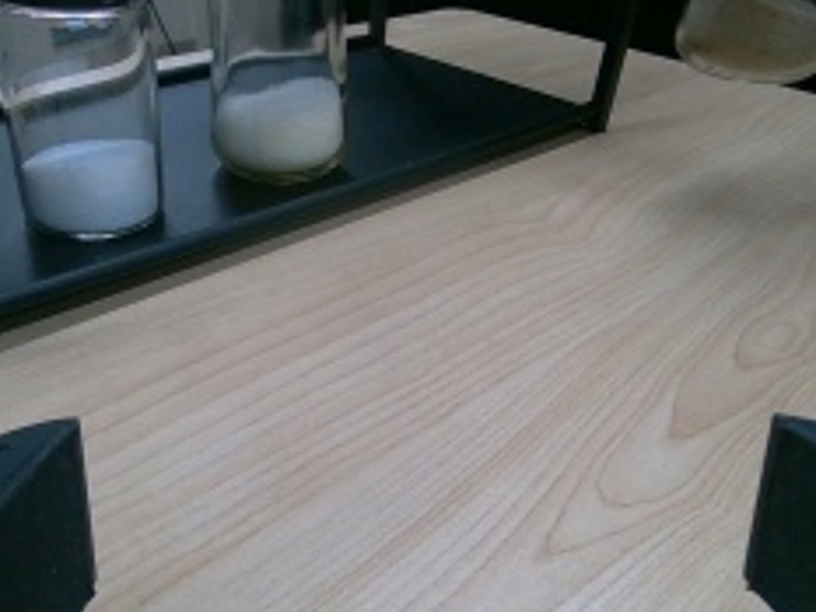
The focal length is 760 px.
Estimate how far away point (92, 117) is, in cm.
28.8
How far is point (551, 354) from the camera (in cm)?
27.8
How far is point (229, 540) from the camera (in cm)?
20.2
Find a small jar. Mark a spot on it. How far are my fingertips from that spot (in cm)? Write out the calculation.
Where the fingertips would meet: at (405, 450), depth ≈ 11.2 cm
Small jar: at (75, 64), depth ≈ 27.6 cm
Forward = object depth - fingertip depth = 27.6 - 11.2 = 16.4 cm
Right of the fingertips ≈ -10.5 cm
Down from the fingertips ≈ -13.1 cm
Distance = sqrt(forward^2 + right^2 + down^2) = sqrt(16.4^2 + (-10.5)^2 + (-13.1)^2) = 23.5 cm
